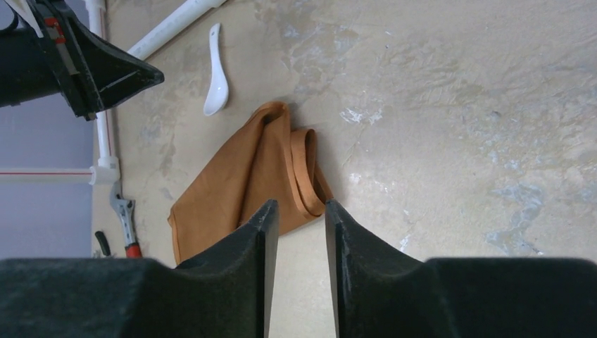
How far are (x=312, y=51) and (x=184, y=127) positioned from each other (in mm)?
243

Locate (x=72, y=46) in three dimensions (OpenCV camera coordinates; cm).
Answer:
(-19.7, -10.8, 25.6)

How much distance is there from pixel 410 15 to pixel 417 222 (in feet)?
0.614

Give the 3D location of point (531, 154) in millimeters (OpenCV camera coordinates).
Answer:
(168, -15, 224)

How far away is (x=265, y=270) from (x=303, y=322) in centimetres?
28.0

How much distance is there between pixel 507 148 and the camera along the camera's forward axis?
233 mm

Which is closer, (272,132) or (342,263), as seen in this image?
(342,263)

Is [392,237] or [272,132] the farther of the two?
[272,132]

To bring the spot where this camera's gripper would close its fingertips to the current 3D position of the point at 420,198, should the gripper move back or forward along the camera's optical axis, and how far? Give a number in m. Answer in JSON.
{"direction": "forward", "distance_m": 0.119}

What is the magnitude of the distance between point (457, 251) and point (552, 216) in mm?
71

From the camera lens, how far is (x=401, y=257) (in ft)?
0.258

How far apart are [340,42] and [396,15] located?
0.196 ft

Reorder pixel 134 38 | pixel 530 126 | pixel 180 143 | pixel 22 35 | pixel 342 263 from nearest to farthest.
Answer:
pixel 342 263 → pixel 530 126 → pixel 22 35 → pixel 180 143 → pixel 134 38

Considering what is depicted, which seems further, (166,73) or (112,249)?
(112,249)

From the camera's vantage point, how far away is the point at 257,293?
3.24 inches

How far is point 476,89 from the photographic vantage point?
24.5 cm

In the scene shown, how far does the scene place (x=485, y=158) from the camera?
0.791 ft

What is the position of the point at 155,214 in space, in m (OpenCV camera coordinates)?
(-0.249, 0.067, 0.511)

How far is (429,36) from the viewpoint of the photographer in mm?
266

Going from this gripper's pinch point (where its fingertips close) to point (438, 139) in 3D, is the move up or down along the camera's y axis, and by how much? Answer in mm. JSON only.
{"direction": "up", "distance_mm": 45}

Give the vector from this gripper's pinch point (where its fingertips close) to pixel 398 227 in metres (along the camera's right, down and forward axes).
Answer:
(0.088, 0.033, 0.131)

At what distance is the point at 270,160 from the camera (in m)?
0.338

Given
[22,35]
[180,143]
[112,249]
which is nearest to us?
[22,35]

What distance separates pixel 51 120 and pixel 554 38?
0.822 meters

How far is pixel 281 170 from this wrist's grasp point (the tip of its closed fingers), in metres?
0.178

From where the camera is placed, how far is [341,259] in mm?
86

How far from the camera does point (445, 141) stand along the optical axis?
258 millimetres
